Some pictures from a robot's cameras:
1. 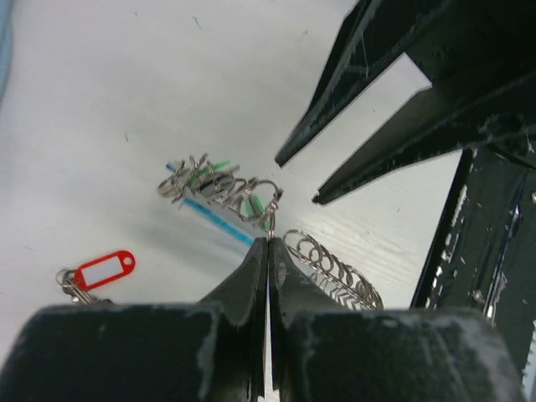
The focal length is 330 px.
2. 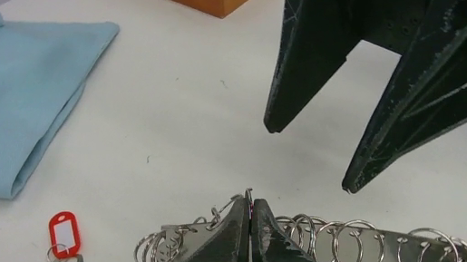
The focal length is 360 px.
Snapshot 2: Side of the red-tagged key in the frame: left.
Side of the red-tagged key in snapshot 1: left.
